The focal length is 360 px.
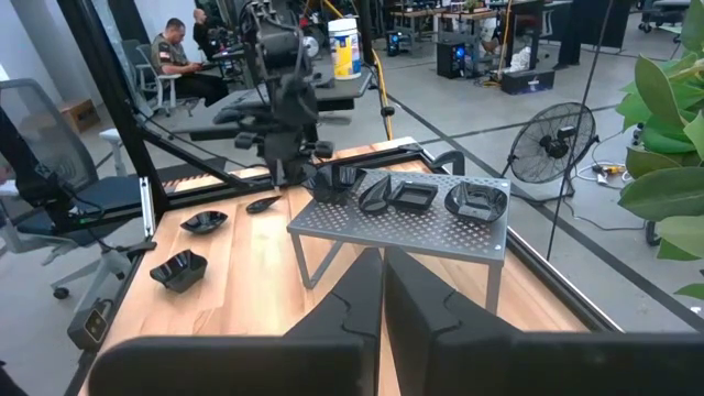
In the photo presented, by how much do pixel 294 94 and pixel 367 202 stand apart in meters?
0.21

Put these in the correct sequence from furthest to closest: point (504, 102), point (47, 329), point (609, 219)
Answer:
point (504, 102)
point (609, 219)
point (47, 329)

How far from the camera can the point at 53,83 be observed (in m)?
4.92

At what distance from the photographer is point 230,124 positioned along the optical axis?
1.34m

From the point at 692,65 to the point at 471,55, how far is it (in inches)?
176.91

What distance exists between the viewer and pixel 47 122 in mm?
1831

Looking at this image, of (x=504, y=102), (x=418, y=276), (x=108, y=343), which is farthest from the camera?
(x=504, y=102)

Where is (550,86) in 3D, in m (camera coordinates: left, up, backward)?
(-2.300, 1.298, -4.043)

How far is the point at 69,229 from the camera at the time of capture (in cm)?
92.0

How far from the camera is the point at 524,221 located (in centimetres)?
204.9

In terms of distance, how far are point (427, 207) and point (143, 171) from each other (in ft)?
2.33

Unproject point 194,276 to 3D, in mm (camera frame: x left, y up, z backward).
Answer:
(292, -144, -671)

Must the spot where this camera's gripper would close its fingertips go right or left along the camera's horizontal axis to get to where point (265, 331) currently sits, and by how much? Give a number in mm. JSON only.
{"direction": "left", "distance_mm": 142}

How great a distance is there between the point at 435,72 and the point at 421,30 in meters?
1.42

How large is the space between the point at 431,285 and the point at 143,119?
96.6 centimetres

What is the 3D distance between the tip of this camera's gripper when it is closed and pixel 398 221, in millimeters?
433

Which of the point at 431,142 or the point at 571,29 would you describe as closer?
the point at 431,142

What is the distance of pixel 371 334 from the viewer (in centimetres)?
5.7

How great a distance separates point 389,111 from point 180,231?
0.99m

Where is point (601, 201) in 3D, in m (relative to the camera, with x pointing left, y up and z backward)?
(-1.529, -0.011, -2.146)

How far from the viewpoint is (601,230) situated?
192.5cm

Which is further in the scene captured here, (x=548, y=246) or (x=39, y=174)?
(x=548, y=246)

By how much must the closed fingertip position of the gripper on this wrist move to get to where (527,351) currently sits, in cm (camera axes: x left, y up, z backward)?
(-0.8, 0.2, 7.1)

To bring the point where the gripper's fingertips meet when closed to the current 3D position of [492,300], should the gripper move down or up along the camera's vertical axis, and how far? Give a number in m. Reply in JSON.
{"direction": "down", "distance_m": 0.120}

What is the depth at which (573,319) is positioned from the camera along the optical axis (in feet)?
1.68

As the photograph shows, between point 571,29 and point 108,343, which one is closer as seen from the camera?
point 108,343

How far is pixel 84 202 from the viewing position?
0.96m
